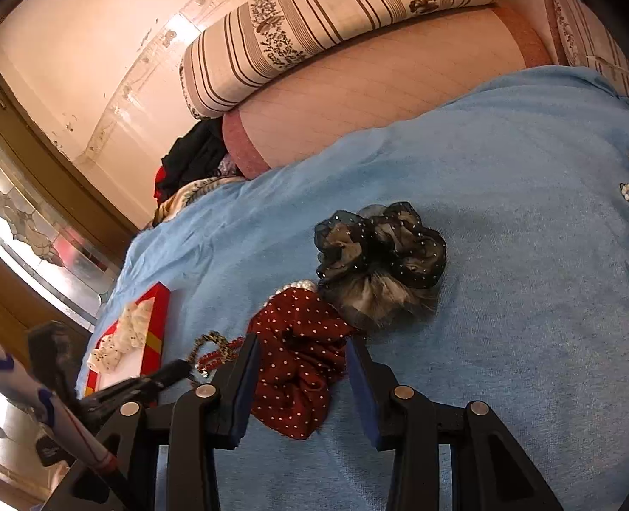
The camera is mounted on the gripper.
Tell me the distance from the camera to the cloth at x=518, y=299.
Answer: 13.6 centimeters.
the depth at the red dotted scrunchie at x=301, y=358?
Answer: 15.4 centimeters.
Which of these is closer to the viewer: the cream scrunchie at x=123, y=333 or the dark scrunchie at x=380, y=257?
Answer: The dark scrunchie.
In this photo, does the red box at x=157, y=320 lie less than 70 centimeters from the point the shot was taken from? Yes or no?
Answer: Yes.
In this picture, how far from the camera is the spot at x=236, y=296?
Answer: 29.7 centimeters.
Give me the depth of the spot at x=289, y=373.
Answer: 14.3 centimeters.
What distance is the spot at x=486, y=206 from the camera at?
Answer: 19.6 centimeters.
